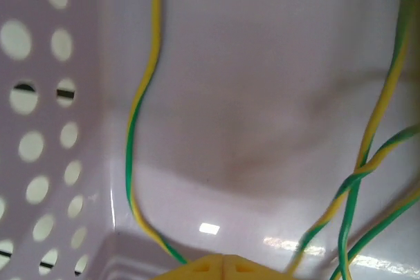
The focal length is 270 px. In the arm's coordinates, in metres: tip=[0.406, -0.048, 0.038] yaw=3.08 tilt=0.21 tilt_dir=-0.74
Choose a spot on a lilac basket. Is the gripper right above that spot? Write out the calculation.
Lilac basket: at (41, 173)
Going straight down, the gripper lands at: (233, 225)
Offset right in the image ≈ -0.062 m
Offset up in the image ≈ 0.031 m
Image right, in the arm's axes = (cos(yaw), sin(yaw)) = (cos(3.08), sin(3.08)) = (-0.998, 0.062)
Image up, in the arm's axes = (-sin(yaw), cos(yaw)) = (-0.062, -0.998)
Move = offset right × image right + offset up × image up = -0.062 × (-0.998, 0.062) + 0.031 × (-0.062, -0.998) = (0.060, -0.035) m
Goal = tip + move = (0.406, -0.048) + (0.060, -0.035) = (0.466, -0.083) m
Distance to move = √(0.060² + (-0.035)²) = 0.069 m
Lined up (within 0.02 m)? 0.069 ≥ 0.02, so no
